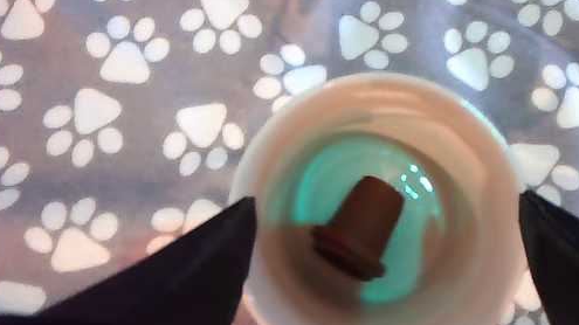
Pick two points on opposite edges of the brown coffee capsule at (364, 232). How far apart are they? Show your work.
Actual size ≈ 3.6 cm
Opposite edges: (333, 265), (401, 196)
Size in pixels = √((401 - 333)² + (265 - 196)²) = 97 px
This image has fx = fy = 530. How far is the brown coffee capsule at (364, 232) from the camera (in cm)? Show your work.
Distance from the camera = focal length · actual size / size in pixels = 530 · 3.6 / 97 = 19.7 cm
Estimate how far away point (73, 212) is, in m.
0.213
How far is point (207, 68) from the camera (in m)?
0.231
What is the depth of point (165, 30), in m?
0.234
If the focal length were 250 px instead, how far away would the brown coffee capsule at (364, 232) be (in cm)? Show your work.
Distance from the camera = focal length · actual size / size in pixels = 250 · 3.6 / 97 = 9.3 cm
